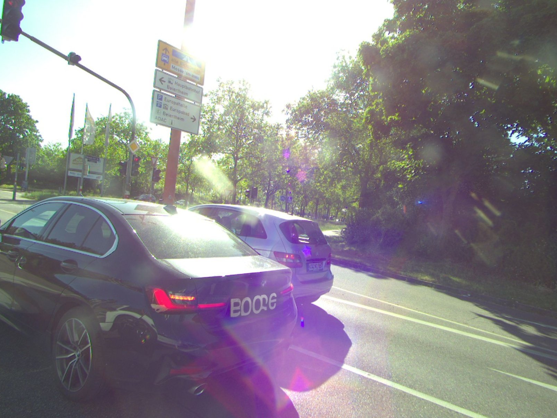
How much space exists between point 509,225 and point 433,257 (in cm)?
290

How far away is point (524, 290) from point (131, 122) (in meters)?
40.6

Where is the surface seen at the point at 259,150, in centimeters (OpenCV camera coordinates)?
(-184, -562, 3463)

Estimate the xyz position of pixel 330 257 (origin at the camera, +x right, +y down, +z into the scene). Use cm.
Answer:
(92, 82, 600)

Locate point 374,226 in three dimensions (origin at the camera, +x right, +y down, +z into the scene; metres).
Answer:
(4.74, 0.83, 16.76)

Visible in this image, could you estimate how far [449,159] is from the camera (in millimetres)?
11451

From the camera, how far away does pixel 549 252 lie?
10.8 metres

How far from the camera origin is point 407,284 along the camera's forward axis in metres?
10.5

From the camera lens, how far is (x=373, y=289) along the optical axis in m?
8.71

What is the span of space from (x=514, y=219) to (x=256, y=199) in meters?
14.2

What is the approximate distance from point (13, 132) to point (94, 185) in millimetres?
13871

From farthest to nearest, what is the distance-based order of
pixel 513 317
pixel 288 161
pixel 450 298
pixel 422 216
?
pixel 288 161 → pixel 422 216 → pixel 450 298 → pixel 513 317

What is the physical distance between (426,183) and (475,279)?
364 cm

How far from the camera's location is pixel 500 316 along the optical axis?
7.50 metres

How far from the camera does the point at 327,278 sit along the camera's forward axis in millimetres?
5824

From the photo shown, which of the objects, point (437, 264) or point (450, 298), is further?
point (437, 264)

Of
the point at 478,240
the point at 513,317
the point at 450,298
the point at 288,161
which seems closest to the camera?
the point at 513,317

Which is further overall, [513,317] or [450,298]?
[450,298]

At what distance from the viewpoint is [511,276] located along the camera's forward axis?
1128 cm

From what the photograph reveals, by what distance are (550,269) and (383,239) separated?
625 centimetres

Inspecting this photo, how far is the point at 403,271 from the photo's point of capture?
11.9m

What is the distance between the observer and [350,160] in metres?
30.0

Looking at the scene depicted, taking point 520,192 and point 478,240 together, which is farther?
point 520,192
